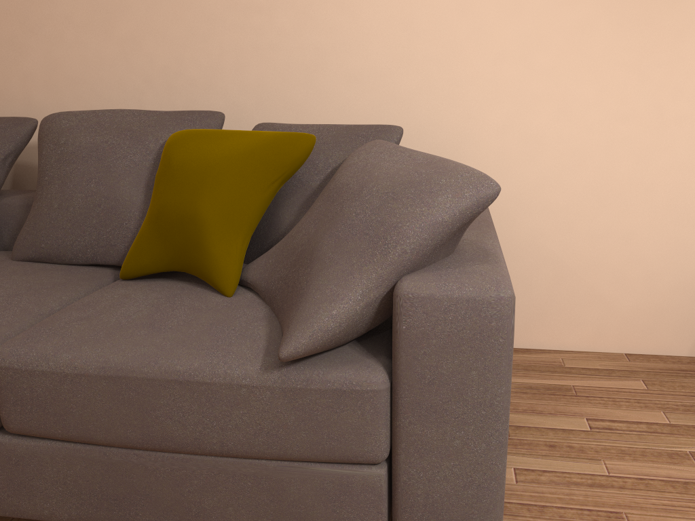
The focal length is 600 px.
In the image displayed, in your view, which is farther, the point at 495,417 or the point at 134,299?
the point at 134,299

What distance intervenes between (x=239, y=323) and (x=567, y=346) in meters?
1.74

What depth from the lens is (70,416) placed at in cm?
150

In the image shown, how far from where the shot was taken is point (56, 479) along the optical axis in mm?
1577

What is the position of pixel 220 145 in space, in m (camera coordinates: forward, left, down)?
(1.93, 0.41, -0.37)

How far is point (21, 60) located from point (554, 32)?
93.9 inches

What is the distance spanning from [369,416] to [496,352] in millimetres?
323

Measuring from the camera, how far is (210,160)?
186cm

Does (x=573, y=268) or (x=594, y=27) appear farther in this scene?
(x=573, y=268)

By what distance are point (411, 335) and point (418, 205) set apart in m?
0.29

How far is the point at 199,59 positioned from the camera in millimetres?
2674

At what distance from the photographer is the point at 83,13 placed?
2705 mm

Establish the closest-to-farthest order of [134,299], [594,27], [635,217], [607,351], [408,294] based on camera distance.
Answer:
[408,294], [134,299], [594,27], [635,217], [607,351]

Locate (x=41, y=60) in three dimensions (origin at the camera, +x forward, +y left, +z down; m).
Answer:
(2.80, 1.42, -0.93)

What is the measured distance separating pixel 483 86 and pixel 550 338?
45.9 inches

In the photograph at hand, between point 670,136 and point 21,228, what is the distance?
8.87 ft

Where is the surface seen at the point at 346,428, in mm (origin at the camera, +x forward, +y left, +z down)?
(1387, 2, 387)

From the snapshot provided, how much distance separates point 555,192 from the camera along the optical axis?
257 centimetres

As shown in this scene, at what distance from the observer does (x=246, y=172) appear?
5.97ft

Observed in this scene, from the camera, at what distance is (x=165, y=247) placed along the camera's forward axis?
1.91 m

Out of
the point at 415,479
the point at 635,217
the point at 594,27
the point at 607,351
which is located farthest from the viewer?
the point at 607,351

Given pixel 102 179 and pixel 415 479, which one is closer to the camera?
pixel 415 479

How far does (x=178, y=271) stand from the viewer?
2122 millimetres
